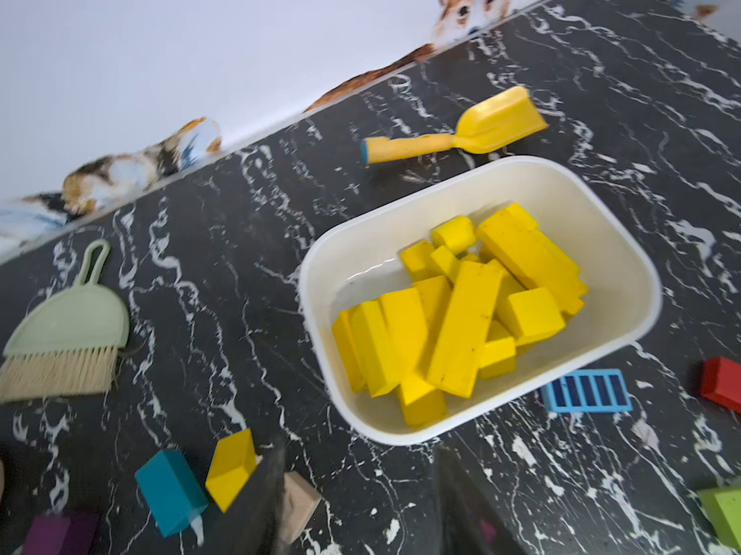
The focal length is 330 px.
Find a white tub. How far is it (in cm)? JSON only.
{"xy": [307, 300], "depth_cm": 24.8}
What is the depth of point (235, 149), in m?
0.422
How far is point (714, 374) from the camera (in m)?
0.248
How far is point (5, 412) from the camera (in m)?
0.304
